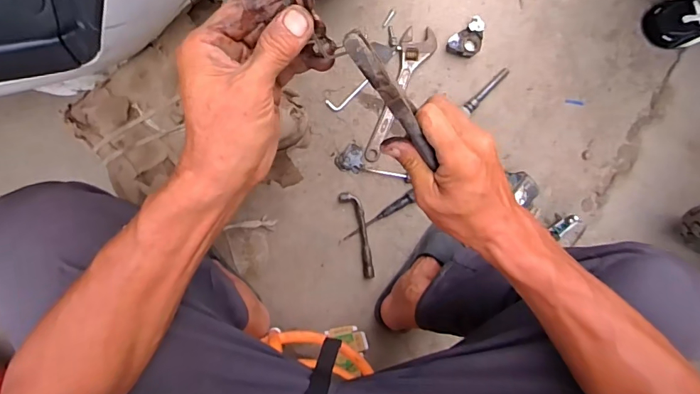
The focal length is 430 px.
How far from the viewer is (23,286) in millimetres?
354

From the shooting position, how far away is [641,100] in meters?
0.942

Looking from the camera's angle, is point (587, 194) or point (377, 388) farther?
point (587, 194)

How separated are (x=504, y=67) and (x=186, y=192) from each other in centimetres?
80.1

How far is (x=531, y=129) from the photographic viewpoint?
0.904 meters

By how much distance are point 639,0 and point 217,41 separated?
104.4cm

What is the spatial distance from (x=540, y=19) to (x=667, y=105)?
0.341 m

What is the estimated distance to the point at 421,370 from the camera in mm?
511

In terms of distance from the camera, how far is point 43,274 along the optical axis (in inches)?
13.90

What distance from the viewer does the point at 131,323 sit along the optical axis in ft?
1.040

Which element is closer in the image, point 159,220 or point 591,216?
point 159,220

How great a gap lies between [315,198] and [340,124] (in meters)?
0.154

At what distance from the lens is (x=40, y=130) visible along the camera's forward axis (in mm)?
763

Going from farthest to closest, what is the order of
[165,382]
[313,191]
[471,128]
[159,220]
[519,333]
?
1. [313,191]
2. [519,333]
3. [165,382]
4. [471,128]
5. [159,220]

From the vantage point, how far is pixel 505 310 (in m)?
0.537

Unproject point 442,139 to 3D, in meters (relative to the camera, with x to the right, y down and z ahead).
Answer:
(0.072, -0.045, 0.333)

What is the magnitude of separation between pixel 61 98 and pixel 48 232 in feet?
1.690

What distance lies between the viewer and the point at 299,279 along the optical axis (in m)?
0.841

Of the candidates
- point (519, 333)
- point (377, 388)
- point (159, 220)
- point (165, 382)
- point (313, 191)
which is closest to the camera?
point (159, 220)

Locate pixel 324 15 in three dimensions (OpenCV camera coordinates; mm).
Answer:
(-50, -358, 842)

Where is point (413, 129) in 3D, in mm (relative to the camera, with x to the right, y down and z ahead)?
(49, -53, 334)

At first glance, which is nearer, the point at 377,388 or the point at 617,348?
the point at 617,348

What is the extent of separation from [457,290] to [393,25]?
0.539 metres
